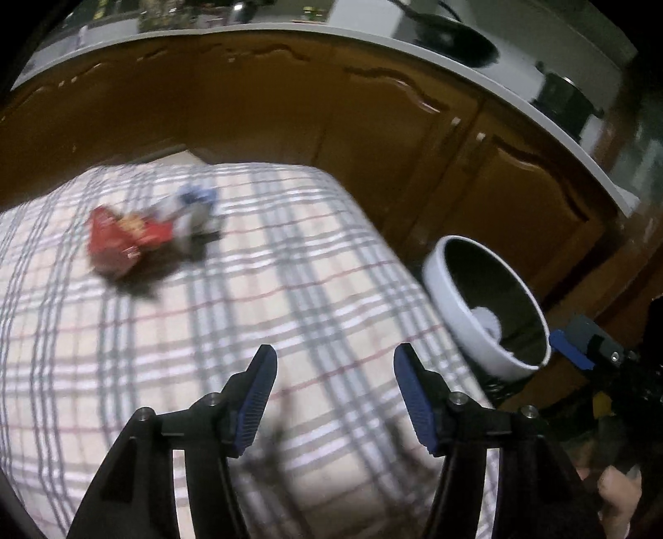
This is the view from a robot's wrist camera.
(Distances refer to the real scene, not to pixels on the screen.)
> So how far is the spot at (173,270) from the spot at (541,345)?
423 millimetres
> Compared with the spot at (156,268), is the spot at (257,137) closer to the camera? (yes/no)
no
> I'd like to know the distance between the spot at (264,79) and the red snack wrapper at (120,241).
They're about 910 millimetres apart.
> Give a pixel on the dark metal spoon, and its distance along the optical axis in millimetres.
I can't tell, because I don't see any dark metal spoon.
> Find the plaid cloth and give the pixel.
(249,311)
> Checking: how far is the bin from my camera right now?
It's 215 millimetres away.
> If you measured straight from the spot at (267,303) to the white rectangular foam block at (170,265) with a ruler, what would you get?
I don't see the white rectangular foam block anywhere in the frame.
